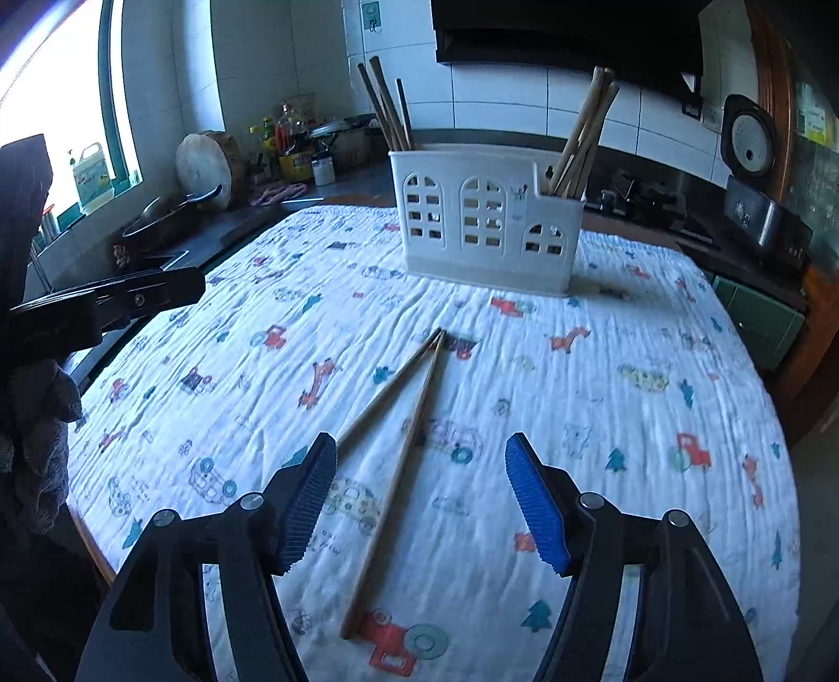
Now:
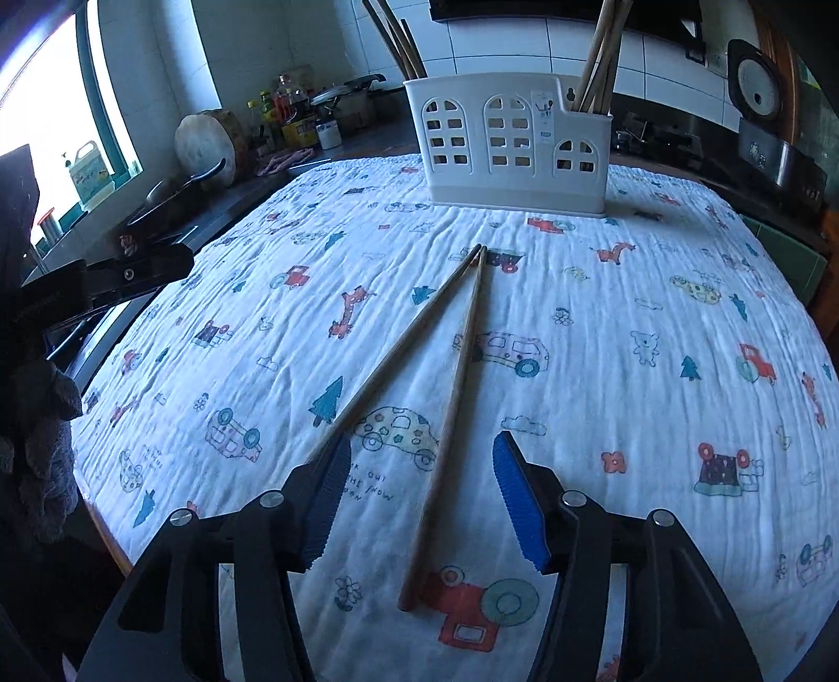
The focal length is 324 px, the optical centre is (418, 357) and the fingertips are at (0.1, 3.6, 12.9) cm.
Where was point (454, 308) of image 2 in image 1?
[408, 392]
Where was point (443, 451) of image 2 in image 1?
[382, 521]
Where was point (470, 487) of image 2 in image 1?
[402, 552]
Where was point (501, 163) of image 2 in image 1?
[472, 242]
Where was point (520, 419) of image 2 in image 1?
[449, 500]
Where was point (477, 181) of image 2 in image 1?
[449, 256]
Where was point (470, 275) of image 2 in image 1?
[426, 359]
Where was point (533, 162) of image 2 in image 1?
[503, 243]
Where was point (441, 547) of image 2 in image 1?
[375, 595]
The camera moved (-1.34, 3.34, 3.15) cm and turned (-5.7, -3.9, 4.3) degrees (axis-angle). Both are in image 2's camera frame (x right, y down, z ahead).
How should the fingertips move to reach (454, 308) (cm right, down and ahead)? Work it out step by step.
In image 1: (408, 392)
Lens distortion: small
Without the rotation = (408, 392) rotated by (5.7, 3.9, -4.3) degrees = (431, 359)
Parallax in y = 359 - 308 = 51 px
Pixels from centre = 359 - 357 = 2 px
Depth = (focal length * move down - pixels from centre * move ahead) / parallax = (324 * 3.34 - 2 * 3.15) / 51 = (1082.16 - 6.3) / 51 = 1075.86 / 51 = 21.1 cm
Right of the camera = (x - centre x) * depth / focal length = (454 - 418) * 21.1 / 324 = 2.3 cm
Down from the camera = (y - centre y) * depth / focal length = (308 - 357) * 21.1 / 324 = -3.2 cm
Offset = (right, down, depth) - fingertips = (2.3, -3.2, 21.1) - (0.1, 3.6, 12.9) = (2.2, -6.8, 8.2) cm
Is that point where the fingertips would close? no
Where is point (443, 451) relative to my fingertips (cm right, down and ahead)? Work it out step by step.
In image 1: (382, 521)
Lens distortion: too large to triangulate
Estimated depth ~ 14.0 cm
Right of the camera = (x - centre x) * depth / focal length = (443 - 418) * 14.0 / 324 = 1.1 cm
Down from the camera = (y - centre y) * depth / focal length = (451 - 357) * 14.0 / 324 = 4.1 cm
Offset = (right, down, depth) - fingertips = (1.1, 4.1, 14.0) - (0.1, 3.6, 12.9) = (1.0, 0.5, 1.1) cm
Is that point where the fingertips would close? maybe
